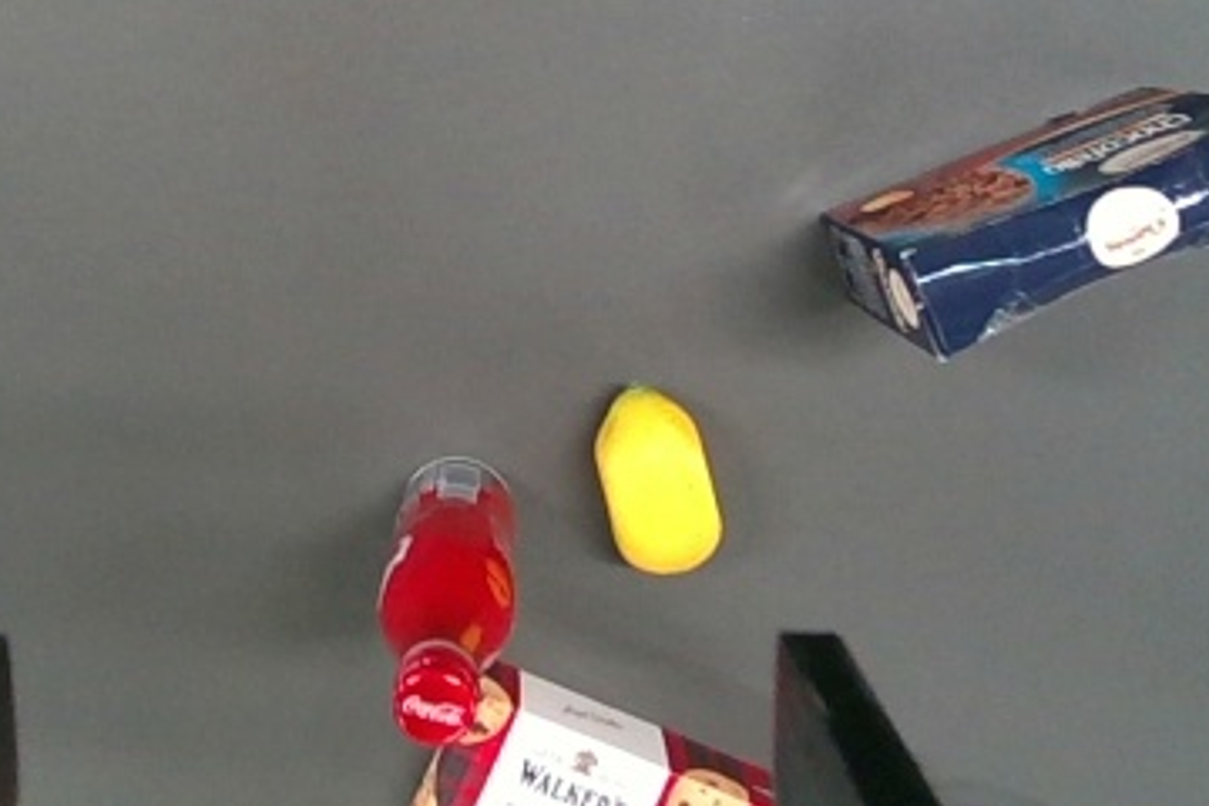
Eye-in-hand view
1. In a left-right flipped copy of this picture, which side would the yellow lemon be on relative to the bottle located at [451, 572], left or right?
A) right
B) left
B)
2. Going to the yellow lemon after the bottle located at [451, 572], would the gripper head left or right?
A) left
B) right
B)
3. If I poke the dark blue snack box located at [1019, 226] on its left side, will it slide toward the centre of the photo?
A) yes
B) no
B)
